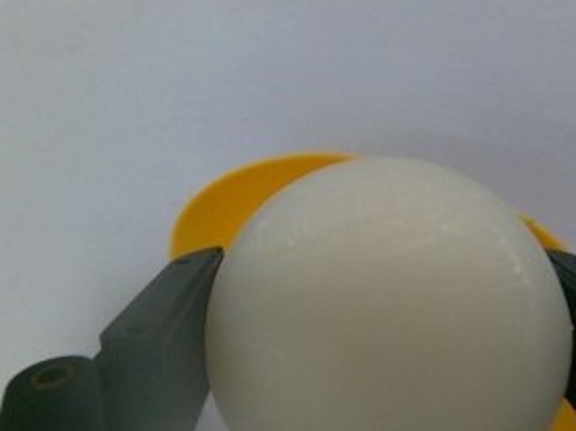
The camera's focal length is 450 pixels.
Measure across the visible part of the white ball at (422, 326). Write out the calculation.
True span ~ 5.9 cm
Edges: (209, 326), (570, 326)
Span in the image = 570 - 209 = 361 px
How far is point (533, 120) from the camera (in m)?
0.181
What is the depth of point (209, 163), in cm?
20.1
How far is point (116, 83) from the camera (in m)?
0.215
